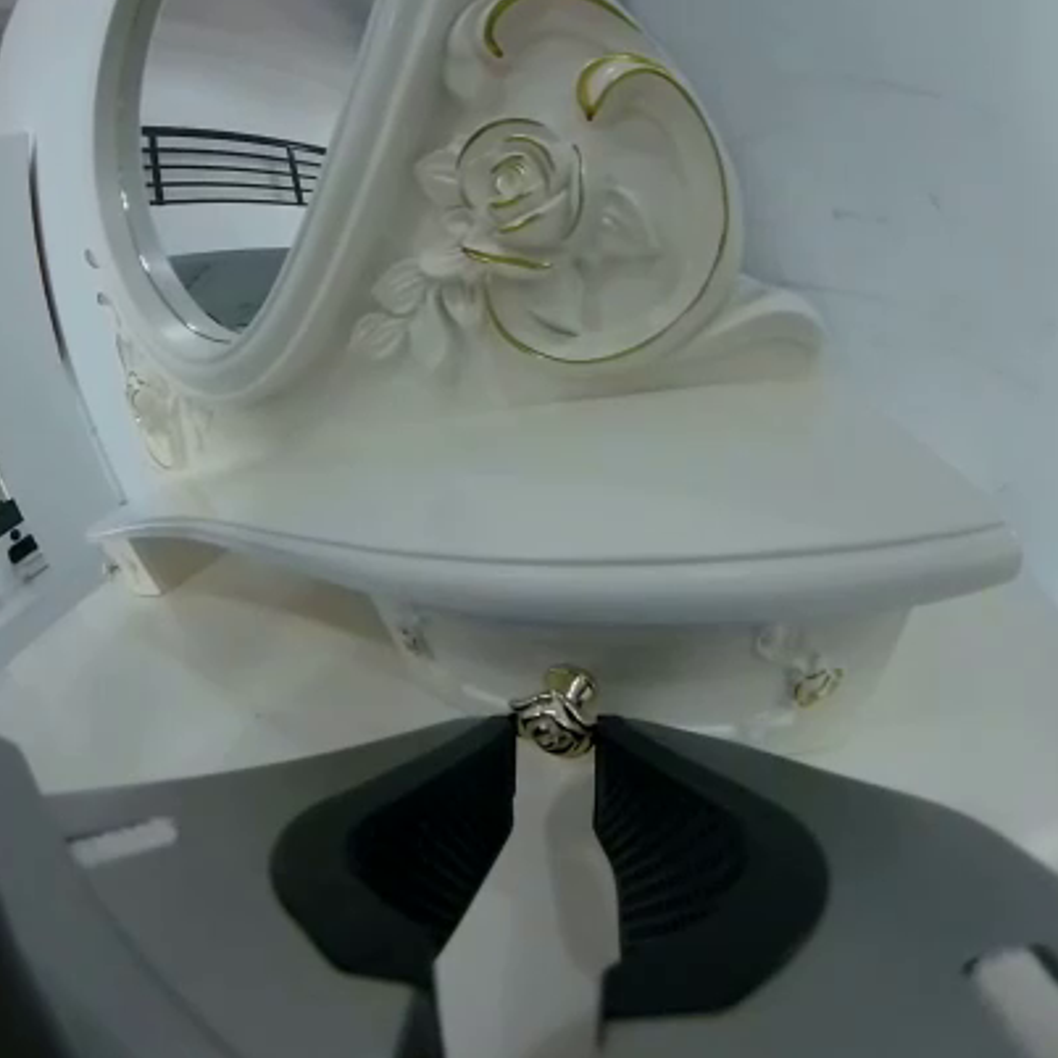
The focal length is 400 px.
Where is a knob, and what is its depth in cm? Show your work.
Pixel: (561, 717)
Edges: (514, 711), (596, 711)
Apparent size = 596 − 514 = 82 px
Physical size ≈ 2.3 cm
Distance from the camera = focal length × physical size ÷ apparent size = 400 × 2.3 ÷ 82 = 11.2 cm
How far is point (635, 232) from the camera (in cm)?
13.6
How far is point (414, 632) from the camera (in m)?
0.14
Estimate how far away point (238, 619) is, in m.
0.25
